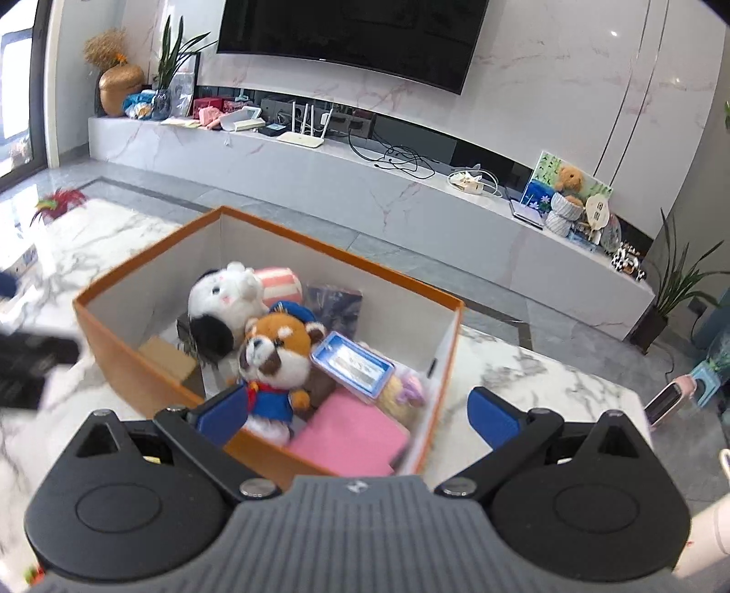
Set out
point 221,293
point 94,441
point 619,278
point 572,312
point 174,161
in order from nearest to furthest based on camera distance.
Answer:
point 94,441, point 221,293, point 619,278, point 572,312, point 174,161

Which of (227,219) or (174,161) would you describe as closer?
(227,219)

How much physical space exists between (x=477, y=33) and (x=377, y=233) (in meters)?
0.977

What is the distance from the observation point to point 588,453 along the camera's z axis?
6.2 cm

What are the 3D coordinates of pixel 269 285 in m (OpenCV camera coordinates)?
(-0.083, -0.021, 0.306)

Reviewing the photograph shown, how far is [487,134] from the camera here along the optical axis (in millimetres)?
1284

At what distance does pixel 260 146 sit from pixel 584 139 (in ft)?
4.741

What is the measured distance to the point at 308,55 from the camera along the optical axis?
1.182m

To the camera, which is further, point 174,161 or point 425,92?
point 174,161

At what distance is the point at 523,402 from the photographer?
394mm

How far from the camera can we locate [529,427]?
3.10 inches

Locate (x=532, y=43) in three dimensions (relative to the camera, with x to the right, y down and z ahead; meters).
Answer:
(0.716, -1.102, 0.961)

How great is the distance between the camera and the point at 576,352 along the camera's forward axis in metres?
1.183

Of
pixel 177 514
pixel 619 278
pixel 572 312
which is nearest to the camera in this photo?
pixel 177 514

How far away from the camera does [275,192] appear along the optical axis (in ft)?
4.804

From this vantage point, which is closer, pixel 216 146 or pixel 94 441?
pixel 94 441

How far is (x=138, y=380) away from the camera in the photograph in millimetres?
210

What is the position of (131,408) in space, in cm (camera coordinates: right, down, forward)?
(-22.7, 9.9, 27.2)

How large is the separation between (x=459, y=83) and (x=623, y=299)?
1190 mm

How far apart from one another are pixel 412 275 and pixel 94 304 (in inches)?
46.00

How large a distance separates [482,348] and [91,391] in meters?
0.492

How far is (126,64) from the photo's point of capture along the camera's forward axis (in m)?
1.323

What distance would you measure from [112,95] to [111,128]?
0.734ft
